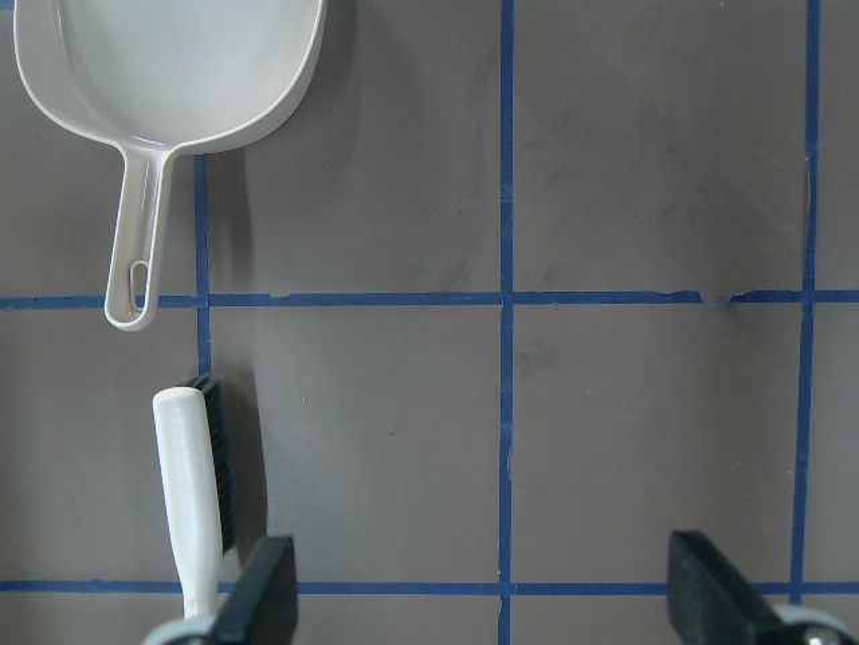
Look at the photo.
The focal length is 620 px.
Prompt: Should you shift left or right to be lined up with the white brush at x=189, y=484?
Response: The answer is left.

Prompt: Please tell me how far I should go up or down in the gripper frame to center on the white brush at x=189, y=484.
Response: Shift 3.5 inches down.

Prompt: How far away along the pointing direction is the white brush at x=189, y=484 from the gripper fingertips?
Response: Roughly 11.5 inches ahead of the tips.

